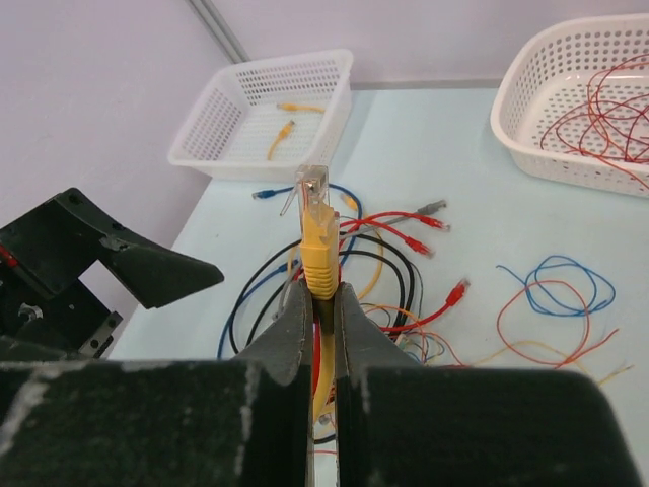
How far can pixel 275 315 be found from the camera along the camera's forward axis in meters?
0.63

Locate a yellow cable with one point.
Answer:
[317, 244]

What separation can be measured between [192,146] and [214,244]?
0.22 m

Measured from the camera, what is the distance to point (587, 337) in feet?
1.45

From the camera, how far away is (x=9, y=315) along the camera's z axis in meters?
0.23

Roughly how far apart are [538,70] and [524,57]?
0.04 m

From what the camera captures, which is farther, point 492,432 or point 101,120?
point 101,120

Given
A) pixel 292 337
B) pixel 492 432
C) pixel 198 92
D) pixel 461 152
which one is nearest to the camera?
pixel 492 432

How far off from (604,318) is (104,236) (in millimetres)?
503

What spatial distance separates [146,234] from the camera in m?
0.82

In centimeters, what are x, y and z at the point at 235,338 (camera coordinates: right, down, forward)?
(-15.0, 14.8, 63.8)

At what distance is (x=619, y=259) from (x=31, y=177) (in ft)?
2.79

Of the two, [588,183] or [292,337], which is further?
[588,183]

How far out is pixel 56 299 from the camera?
0.26 m

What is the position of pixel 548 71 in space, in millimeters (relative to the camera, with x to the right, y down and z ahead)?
(330, -263, 591)

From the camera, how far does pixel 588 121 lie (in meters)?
0.56

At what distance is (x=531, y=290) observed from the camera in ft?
1.60

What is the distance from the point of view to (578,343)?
44.3 centimetres
